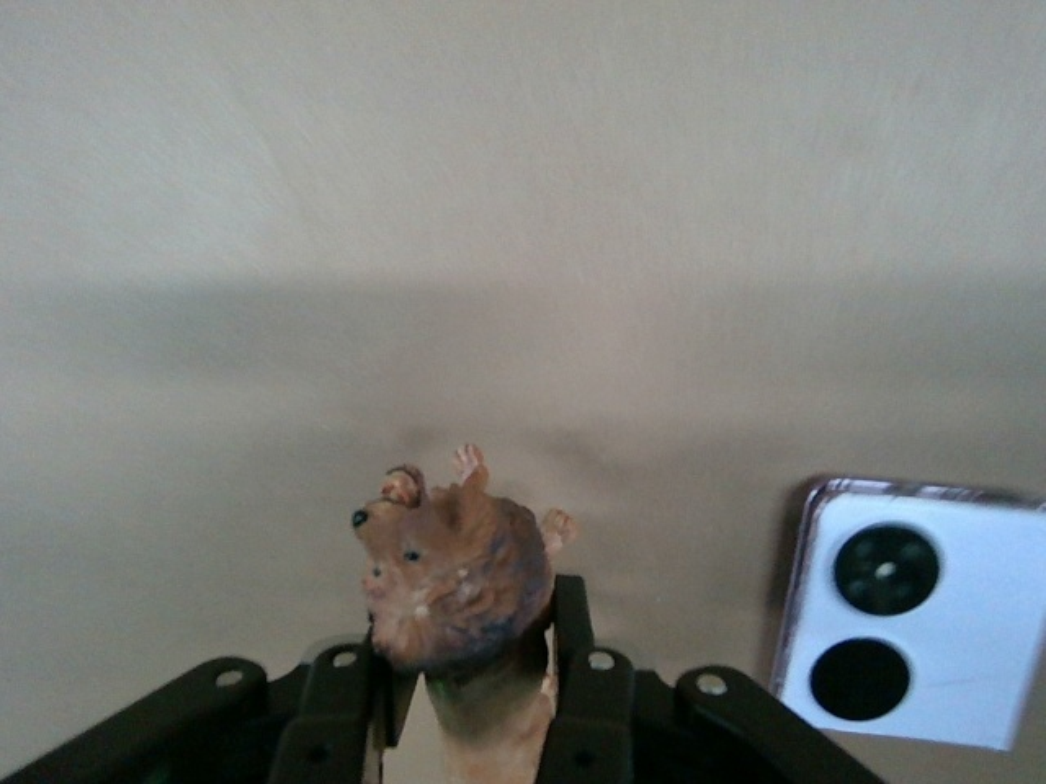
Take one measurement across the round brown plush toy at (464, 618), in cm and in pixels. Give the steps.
Real size ≈ 3.4 cm
Endpoints: (373, 633), (548, 605)
Apparent size = √((548 - 373)² + (633 - 605)²) = 177 px
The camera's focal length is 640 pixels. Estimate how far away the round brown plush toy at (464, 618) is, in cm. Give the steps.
Depth = focal length · real size / apparent size = 640 · 3.4 / 177 = 12.3 cm
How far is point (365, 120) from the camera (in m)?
0.188
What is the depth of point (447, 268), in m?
0.197
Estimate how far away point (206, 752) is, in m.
0.101
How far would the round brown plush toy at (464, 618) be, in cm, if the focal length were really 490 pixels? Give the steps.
Depth = focal length · real size / apparent size = 490 · 3.4 / 177 = 9.4 cm
